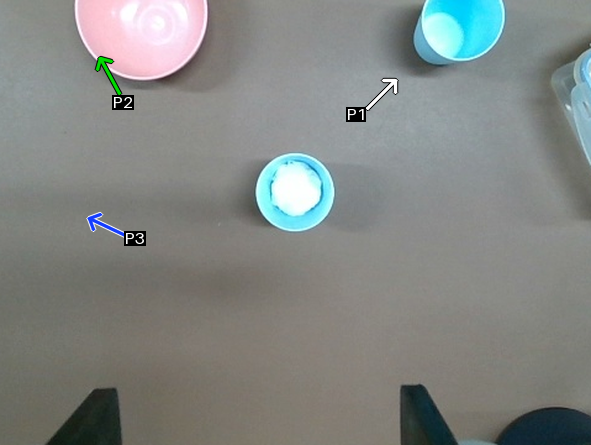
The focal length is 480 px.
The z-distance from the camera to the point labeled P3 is 56cm.
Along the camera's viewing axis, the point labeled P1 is 52cm out.
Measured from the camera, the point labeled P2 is 48cm away.
